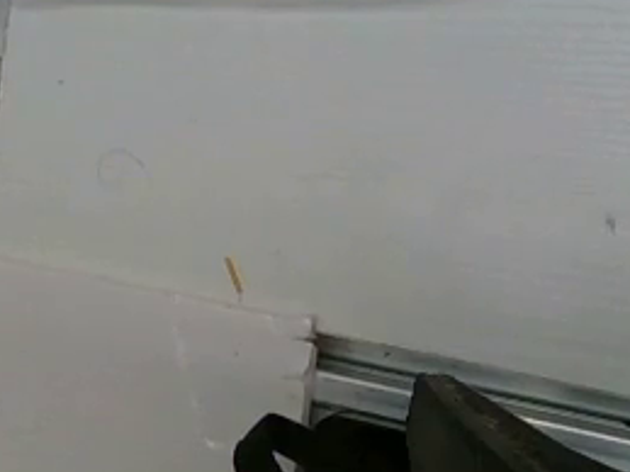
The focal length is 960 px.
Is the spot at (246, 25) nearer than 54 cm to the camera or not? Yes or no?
Yes.
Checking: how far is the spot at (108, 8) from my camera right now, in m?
0.325 m.
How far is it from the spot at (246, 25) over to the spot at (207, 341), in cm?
10.2 cm.
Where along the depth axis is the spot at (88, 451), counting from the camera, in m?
0.325 m.
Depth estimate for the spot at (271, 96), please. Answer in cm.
30.6 cm.
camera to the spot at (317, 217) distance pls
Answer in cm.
30.2 cm.
